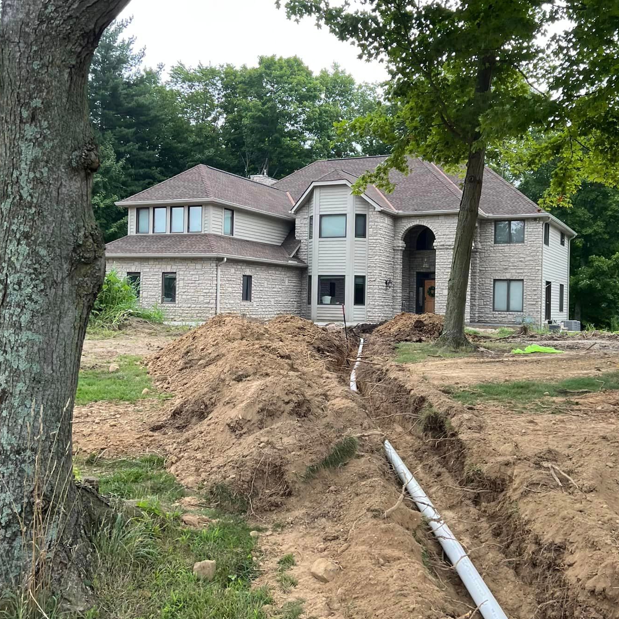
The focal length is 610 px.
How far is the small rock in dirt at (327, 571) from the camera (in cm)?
394.5
